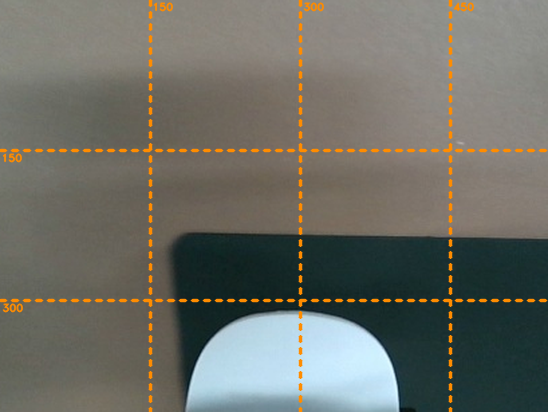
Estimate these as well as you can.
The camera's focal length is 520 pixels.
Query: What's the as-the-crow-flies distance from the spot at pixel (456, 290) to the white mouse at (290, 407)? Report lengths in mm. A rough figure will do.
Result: 130mm
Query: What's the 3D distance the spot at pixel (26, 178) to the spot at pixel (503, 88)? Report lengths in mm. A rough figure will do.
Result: 208mm
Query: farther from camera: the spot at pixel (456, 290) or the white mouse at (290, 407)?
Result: The spot at pixel (456, 290)
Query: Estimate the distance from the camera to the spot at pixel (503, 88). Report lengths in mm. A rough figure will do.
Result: 209mm
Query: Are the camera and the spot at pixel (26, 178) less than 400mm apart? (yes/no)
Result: Yes
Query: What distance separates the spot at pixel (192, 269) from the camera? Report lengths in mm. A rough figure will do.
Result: 245mm
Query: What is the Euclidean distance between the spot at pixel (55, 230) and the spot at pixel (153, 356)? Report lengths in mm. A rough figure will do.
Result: 76mm
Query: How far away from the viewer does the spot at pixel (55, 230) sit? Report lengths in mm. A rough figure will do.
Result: 246mm
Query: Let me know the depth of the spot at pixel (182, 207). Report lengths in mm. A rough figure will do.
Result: 237mm
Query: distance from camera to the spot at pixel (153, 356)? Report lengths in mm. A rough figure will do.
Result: 260mm
